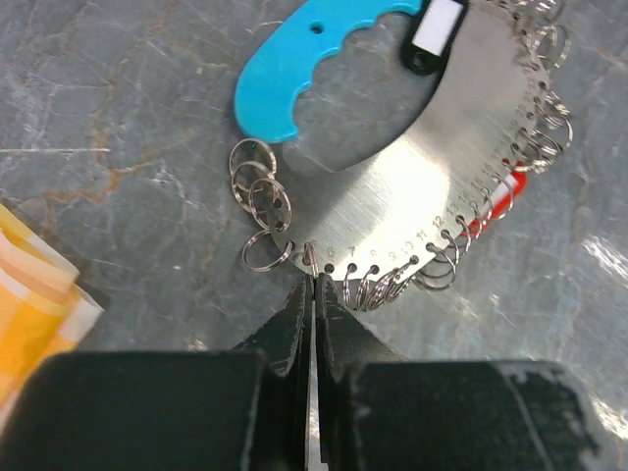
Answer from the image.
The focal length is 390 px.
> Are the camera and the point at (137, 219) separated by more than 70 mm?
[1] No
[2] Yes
2
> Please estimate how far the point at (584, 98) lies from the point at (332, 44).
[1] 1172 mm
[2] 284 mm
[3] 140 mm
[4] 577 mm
3
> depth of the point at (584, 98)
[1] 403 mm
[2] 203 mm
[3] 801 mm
2
